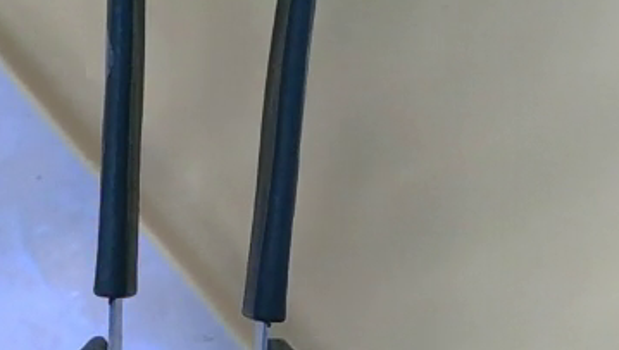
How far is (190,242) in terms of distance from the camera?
20.2 centimetres

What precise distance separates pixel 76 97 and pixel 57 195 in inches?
1.16

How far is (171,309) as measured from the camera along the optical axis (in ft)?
0.685

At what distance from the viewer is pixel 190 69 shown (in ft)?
0.668

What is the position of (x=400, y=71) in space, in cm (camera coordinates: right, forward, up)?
(2.4, 20.8, 2.7)

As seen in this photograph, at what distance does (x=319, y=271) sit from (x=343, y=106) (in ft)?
0.148

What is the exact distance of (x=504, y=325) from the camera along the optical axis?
20.7 centimetres

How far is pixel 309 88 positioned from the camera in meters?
0.206

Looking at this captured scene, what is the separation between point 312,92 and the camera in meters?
0.206

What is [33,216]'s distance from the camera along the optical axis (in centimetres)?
20.7

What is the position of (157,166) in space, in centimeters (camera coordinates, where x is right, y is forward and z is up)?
(-4.2, 20.2, 0.2)

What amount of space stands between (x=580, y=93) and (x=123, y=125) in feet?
0.438

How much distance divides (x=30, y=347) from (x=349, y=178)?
0.339 feet

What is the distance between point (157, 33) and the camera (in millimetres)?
203

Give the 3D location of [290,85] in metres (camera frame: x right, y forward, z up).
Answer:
(-0.004, 0.138, 0.016)

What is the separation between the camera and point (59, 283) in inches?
8.15

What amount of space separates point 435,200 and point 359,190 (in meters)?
0.021

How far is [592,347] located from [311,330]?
7.6 centimetres
